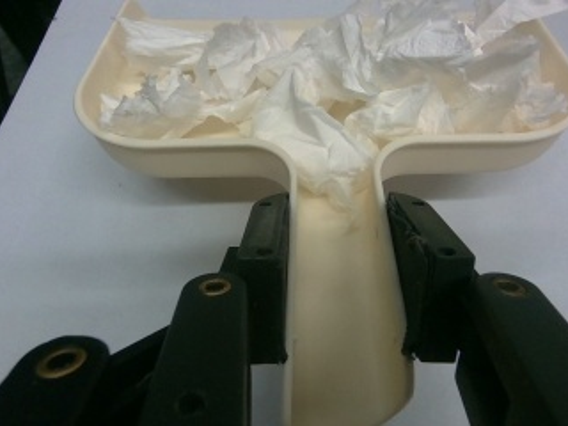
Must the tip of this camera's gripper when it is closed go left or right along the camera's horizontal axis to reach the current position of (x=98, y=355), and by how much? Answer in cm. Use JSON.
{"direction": "left", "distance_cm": 4.2}

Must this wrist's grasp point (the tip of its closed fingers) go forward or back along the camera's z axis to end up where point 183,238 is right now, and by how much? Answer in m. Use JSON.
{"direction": "forward", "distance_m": 0.045}

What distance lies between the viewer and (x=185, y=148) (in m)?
0.112

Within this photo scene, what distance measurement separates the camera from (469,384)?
0.069 meters

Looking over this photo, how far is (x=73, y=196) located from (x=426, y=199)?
154mm

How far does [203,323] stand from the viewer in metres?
0.062

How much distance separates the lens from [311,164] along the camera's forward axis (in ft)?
0.400

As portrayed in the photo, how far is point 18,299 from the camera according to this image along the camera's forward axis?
14.8cm

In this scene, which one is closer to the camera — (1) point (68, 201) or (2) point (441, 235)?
(2) point (441, 235)

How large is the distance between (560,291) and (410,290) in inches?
3.72

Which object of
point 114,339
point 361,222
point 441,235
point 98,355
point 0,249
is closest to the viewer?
point 98,355

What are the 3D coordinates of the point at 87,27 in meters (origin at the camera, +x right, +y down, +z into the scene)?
(-0.124, -0.117, 0.248)

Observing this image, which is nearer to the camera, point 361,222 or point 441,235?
point 441,235

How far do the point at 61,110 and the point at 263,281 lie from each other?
18.4 cm

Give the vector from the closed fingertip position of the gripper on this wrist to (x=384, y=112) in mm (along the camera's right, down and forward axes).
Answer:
(20, -43, 20)

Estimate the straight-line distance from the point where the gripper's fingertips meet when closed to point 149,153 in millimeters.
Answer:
61

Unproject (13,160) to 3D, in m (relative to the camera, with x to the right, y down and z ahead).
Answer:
(-0.128, -0.025, 0.188)

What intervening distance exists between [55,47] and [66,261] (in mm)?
155

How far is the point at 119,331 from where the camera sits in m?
0.139

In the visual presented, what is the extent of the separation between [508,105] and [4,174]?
21.6 cm

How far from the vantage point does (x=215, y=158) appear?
0.120 meters

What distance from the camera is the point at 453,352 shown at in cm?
7.7

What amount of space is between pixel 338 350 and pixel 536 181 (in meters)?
0.130

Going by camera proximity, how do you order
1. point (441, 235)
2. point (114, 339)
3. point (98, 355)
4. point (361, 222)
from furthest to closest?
point (114, 339), point (361, 222), point (441, 235), point (98, 355)

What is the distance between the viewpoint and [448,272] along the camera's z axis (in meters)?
0.072

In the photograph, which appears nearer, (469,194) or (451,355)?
(451,355)

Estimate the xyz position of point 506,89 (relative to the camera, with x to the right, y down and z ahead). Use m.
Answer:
(0.079, -0.044, 0.133)
